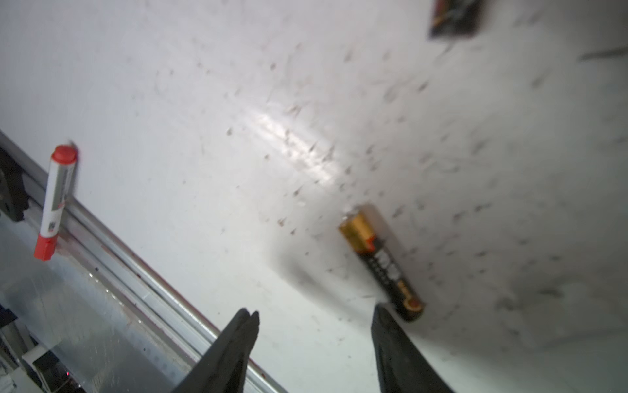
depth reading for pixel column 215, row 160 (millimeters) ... 101
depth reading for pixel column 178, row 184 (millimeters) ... 117
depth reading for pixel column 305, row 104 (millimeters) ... 76
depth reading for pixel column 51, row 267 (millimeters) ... 241
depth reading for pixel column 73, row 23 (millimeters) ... 104
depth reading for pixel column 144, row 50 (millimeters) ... 94
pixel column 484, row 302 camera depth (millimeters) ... 77
